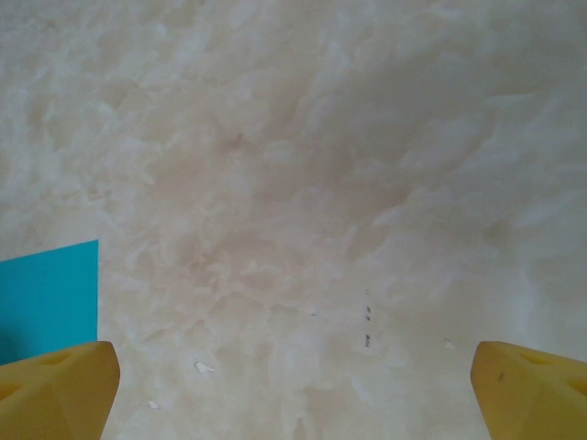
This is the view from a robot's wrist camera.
I'd like the distance from the camera to the point at (385, 204). [centimeters] Round it.
Answer:
20 cm.
I'd like the distance from the camera to the point at (444, 335). [centimeters] Round it.
Answer:
18 cm.
I'd like the distance from the camera to the point at (109, 51). [centimeters] Round it.
Answer:
33 cm.
I'd like the distance from the camera to the point at (179, 272). [centimeters] Round it.
Answer:
26 cm.
I'd like the distance from the camera to the point at (326, 97). [centimeters] Round it.
Answer:
22 cm.
I'd like the distance from the camera to the point at (183, 203). [centimeters] Round it.
Answer:
26 cm.
Given 13 cm, is the point at (217, 150) nearer the camera than that? Reply YES or NO.
Answer:
NO.
Please compute the straight-line distance between the point at (217, 150) and the point at (444, 335). [centimeters] Round it.
Answer:
18 cm.
